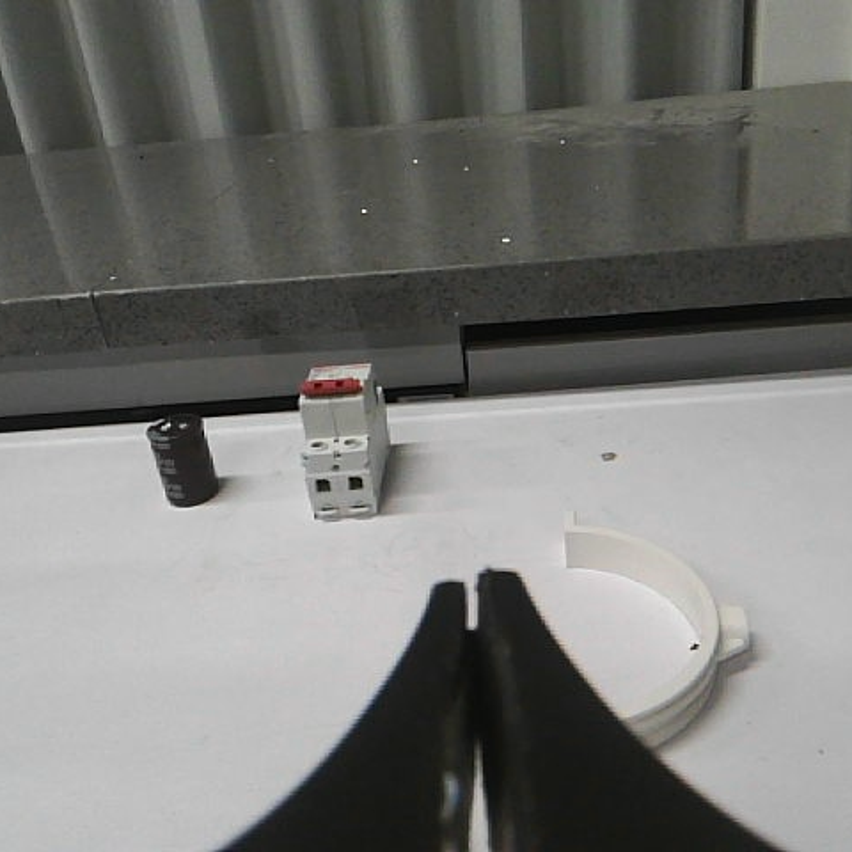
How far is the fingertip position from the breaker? Roughly 35.4 centimetres
